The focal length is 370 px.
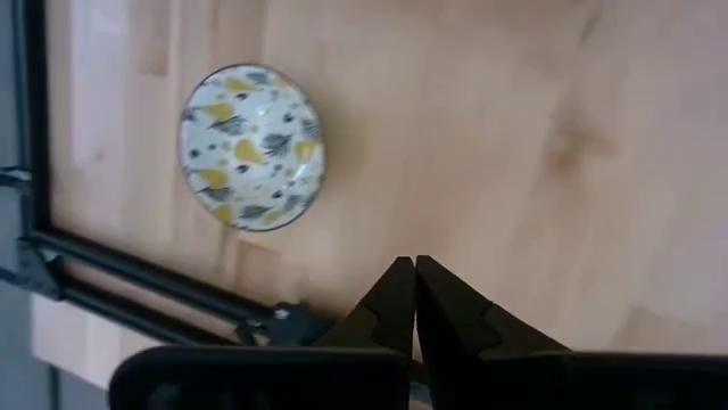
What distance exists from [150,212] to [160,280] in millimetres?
71

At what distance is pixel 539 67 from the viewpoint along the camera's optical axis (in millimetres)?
259

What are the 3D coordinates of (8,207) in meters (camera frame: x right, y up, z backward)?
(-0.402, 0.002, -0.408)

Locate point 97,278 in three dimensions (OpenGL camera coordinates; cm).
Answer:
(-30.6, -7.8, -41.3)

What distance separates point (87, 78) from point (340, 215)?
295 millimetres

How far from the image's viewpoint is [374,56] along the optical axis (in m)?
0.287

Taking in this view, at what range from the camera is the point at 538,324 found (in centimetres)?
29.1

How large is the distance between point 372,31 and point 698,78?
22.3 centimetres

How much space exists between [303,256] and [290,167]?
83 millimetres

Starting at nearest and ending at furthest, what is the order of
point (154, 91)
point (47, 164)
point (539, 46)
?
point (539, 46) → point (154, 91) → point (47, 164)

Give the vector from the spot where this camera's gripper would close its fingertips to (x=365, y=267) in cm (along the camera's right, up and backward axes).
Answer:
(-1.1, -3.2, -21.3)

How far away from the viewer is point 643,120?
0.248 m

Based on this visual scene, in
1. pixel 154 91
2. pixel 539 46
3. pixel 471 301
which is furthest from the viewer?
pixel 154 91

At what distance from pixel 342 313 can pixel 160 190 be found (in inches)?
8.58

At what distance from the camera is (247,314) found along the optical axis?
13.93 inches

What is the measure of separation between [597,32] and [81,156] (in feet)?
1.586

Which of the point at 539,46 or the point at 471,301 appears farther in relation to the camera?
the point at 539,46

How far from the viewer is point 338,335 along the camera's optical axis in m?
0.062

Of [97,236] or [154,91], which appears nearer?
[154,91]

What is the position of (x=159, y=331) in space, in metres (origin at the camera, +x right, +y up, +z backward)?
(-0.221, -0.131, -0.389)

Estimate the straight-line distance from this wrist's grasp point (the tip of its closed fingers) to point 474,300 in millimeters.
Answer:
34

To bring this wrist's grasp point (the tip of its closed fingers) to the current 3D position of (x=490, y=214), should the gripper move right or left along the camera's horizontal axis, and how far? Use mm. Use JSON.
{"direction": "right", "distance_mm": 86}

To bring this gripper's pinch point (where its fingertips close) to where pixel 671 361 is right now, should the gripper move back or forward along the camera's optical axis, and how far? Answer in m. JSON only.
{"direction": "back", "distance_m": 0.074}

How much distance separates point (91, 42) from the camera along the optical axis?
354mm

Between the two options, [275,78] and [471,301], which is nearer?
[471,301]

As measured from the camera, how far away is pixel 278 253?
344mm

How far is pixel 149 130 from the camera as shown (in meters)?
0.355
